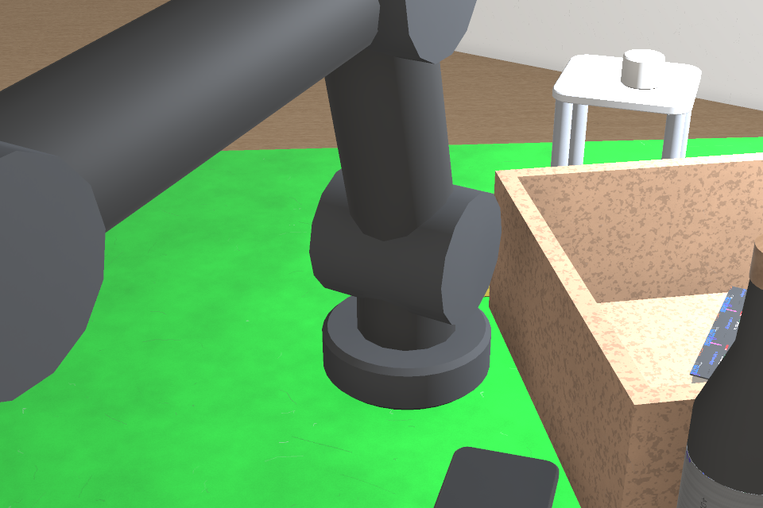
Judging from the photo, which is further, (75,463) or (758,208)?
(758,208)

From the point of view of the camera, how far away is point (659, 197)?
2.776 ft

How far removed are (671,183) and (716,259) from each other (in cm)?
8.4

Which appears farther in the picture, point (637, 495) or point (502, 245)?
point (502, 245)

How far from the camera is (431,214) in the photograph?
2.342 ft

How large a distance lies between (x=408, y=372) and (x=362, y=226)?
0.347ft

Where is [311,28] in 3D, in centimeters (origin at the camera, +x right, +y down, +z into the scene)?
(-3.4, -11.1, 54.0)

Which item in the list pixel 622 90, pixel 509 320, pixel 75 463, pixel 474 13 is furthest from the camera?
pixel 474 13

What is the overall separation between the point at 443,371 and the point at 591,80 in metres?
0.365

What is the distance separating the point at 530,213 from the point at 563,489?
191 mm

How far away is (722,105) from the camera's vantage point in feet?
10.676

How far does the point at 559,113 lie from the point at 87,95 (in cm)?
59.7

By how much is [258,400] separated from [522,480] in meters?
0.200

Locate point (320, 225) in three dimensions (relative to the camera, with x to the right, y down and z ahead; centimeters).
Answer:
(-4.1, -2.0, 74.4)

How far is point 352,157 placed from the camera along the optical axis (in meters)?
0.688

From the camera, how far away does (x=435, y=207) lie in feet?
2.342

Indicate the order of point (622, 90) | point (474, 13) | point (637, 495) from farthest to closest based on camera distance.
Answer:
point (474, 13) → point (622, 90) → point (637, 495)

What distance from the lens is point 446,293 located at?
2.355 ft

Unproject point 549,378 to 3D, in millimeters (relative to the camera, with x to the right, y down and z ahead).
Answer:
(111, 82, 724)

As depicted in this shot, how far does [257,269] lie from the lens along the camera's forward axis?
3.093ft

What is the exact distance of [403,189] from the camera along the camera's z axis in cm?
69.2

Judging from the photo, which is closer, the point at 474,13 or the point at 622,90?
the point at 622,90

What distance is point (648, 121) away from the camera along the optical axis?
3146 mm
